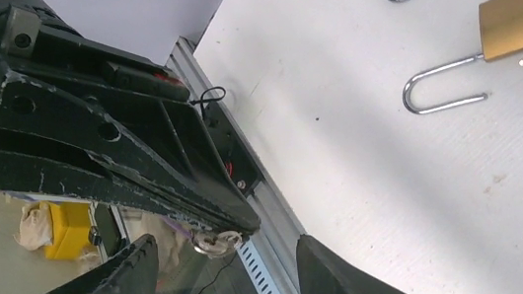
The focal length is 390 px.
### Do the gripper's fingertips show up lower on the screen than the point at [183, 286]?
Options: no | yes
no

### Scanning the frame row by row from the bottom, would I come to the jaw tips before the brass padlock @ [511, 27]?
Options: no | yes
yes

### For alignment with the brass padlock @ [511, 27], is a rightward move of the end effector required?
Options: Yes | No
Yes

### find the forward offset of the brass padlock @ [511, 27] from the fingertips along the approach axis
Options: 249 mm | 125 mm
249 mm

